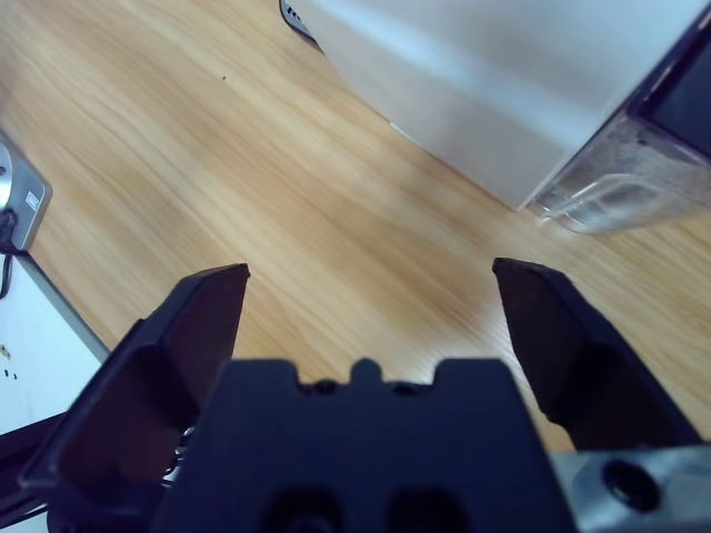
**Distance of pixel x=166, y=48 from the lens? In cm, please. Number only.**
33.9

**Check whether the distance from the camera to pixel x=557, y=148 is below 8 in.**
Yes

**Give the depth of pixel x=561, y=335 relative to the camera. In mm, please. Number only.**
83

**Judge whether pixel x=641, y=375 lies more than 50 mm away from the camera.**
Yes

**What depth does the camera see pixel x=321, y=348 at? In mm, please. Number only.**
307

